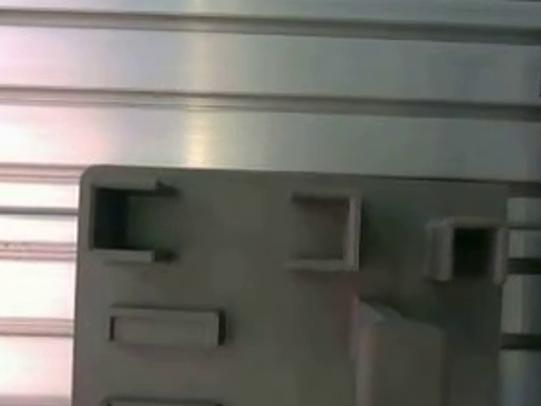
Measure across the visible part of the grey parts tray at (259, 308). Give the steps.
Real span ≈ 21.5 cm
Opposite edges: (75, 367), (495, 383)
Span in the image = sqrt((495 - 75)^2 + (383 - 367)^2) = 420 px
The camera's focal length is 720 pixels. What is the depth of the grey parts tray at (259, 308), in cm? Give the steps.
Distance from the camera = focal length * real span / span in the image = 720 * 21.5 / 420 = 36.9 cm
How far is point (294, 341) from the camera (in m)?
0.368
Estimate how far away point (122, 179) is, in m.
0.331
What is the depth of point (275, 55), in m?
0.368
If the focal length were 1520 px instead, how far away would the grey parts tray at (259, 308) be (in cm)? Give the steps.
Distance from the camera = focal length * real span / span in the image = 1520 * 21.5 / 420 = 77.8 cm
